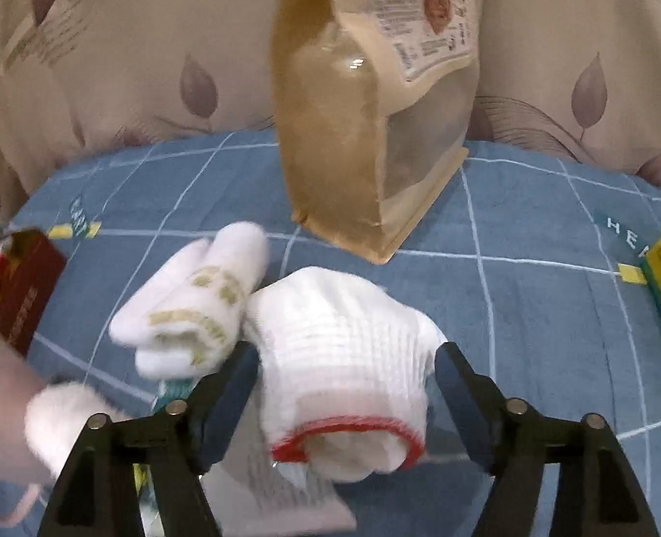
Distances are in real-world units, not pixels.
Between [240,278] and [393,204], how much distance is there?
91 mm

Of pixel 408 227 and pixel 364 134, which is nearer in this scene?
pixel 364 134

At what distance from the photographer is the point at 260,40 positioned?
23.6 cm

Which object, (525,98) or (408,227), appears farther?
(525,98)

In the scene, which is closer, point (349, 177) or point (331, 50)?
point (331, 50)

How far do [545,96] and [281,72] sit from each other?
276 millimetres

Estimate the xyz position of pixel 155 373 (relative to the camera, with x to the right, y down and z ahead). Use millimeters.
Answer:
(-74, 44, 105)

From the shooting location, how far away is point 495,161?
24.3cm

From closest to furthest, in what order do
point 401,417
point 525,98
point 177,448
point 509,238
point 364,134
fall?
1. point 177,448
2. point 401,417
3. point 364,134
4. point 509,238
5. point 525,98

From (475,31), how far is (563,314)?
0.224 metres

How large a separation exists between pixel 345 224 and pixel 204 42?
0.272 meters

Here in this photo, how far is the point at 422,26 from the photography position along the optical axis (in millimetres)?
116

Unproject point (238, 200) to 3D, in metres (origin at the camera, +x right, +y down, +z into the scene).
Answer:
(-0.077, -0.056, 0.237)

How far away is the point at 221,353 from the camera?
99mm

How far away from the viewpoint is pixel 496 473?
0.177 ft

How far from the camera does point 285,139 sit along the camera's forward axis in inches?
6.13

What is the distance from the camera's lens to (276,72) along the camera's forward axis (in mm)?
123

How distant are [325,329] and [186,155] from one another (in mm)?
301

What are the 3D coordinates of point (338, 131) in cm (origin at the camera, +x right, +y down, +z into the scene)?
(0.3, -6.4, 12.9)

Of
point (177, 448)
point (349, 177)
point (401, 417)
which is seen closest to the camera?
point (177, 448)

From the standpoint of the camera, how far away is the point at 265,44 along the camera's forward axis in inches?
9.43

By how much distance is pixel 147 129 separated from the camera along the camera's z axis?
1.091 ft

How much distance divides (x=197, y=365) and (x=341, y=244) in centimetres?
12.3
